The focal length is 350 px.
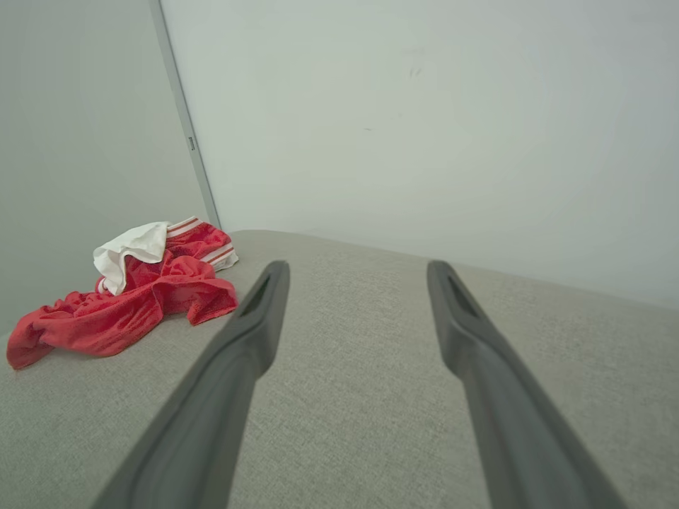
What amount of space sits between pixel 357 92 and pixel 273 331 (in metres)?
0.661

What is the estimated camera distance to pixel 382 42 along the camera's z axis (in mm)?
590

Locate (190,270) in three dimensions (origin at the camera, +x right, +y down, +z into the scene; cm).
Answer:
(-18.5, 1.9, 43.5)

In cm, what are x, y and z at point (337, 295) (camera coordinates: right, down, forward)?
(-0.2, 4.7, 40.6)

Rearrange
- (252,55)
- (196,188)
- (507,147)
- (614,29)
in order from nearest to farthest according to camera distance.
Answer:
(614,29) < (507,147) < (252,55) < (196,188)

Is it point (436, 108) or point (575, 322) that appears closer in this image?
point (575, 322)

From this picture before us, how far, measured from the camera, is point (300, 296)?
1.352 feet

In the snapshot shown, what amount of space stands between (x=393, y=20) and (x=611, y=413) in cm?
61.8

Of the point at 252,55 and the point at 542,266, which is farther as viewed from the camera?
the point at 252,55

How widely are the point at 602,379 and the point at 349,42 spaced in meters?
0.646

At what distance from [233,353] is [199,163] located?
43.39 inches

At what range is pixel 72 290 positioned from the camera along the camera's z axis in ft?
2.845

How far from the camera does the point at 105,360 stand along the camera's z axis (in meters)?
0.359

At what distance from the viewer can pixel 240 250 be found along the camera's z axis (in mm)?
584

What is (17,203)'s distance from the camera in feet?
2.474

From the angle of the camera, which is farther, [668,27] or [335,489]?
[668,27]

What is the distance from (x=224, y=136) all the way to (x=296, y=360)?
0.823 metres

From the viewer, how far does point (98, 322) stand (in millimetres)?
365

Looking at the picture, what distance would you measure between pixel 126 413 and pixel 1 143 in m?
0.770

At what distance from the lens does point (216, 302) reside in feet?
1.312

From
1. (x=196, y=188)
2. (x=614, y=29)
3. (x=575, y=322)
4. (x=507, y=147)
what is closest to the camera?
(x=575, y=322)

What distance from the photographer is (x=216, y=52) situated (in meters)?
0.853

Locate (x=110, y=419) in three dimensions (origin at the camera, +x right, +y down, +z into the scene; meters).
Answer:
(-0.191, 0.138, 0.290)
